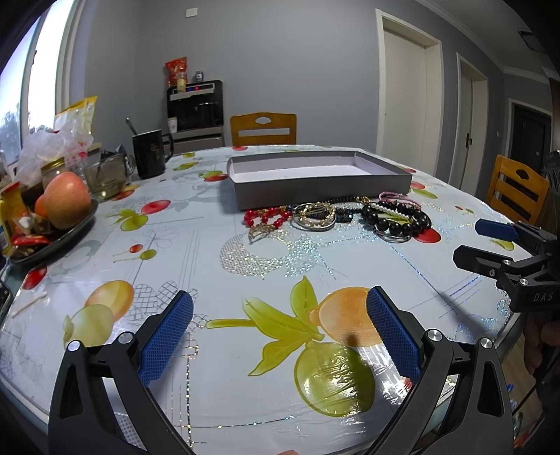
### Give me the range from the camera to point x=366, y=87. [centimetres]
137.1 centimetres

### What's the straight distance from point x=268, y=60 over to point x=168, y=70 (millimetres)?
716 millimetres

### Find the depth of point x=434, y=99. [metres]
1.526 metres

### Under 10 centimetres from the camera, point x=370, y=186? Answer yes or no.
no

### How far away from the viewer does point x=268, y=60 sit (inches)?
46.0 inches

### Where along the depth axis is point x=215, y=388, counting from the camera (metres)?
0.086 metres

